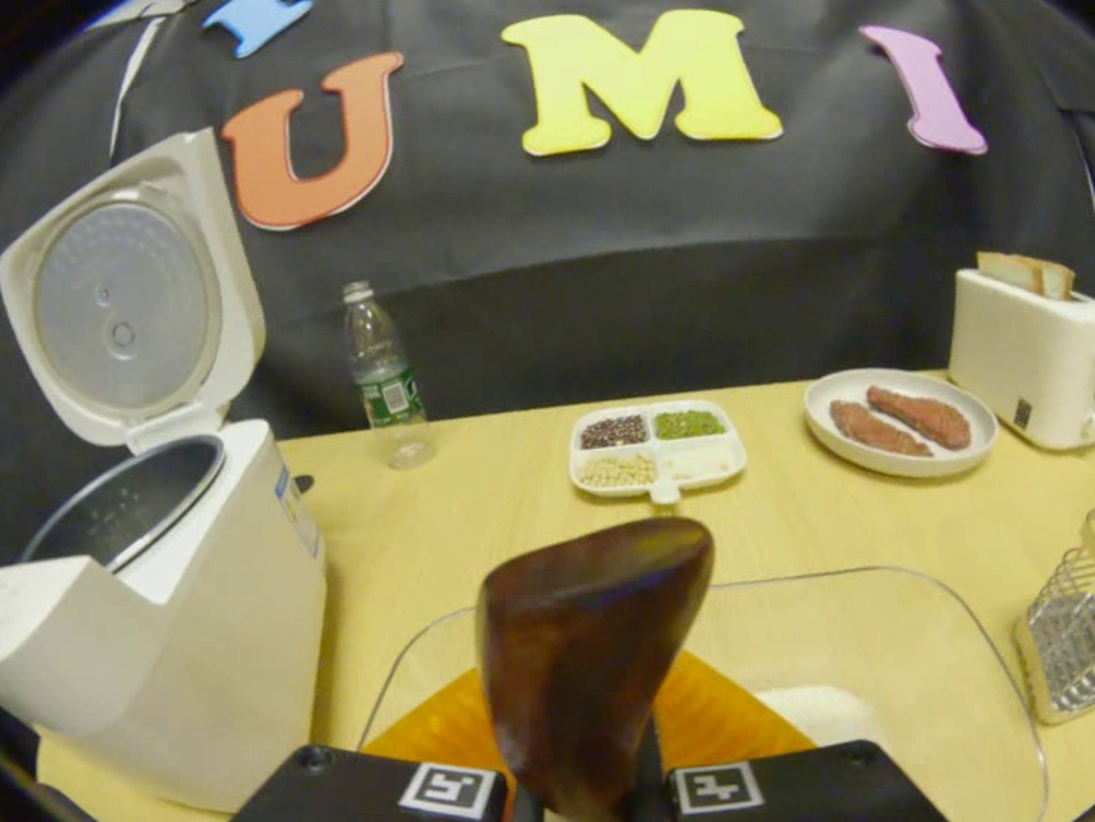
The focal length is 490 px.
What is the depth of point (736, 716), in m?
0.090
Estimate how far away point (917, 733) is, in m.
0.160
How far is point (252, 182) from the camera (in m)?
0.484
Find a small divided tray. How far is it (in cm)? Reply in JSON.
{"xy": [669, 466], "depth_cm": 42.8}
